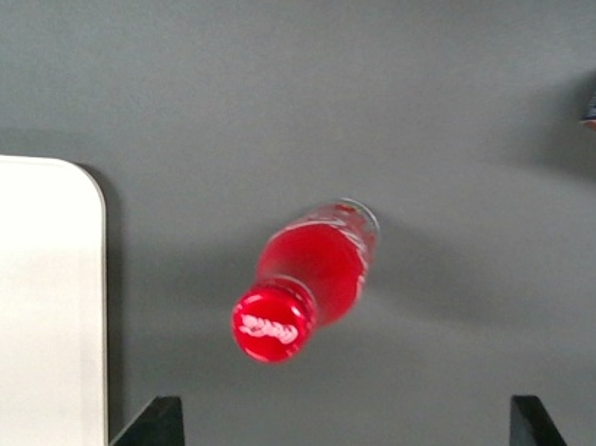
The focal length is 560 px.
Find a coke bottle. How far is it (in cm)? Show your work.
Position in the image: (313, 264)
Endpoints: (259, 257), (354, 304)
Apparent size = sqrt((354 - 259)^2 + (304 - 257)^2) = 106 px
True size ≈ 4.8 cm
Distance from the camera = focal length * true size / apparent size = 560 * 4.8 / 106 = 25.4 cm
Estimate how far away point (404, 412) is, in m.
0.391
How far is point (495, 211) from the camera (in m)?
0.371
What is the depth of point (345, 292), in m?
0.247
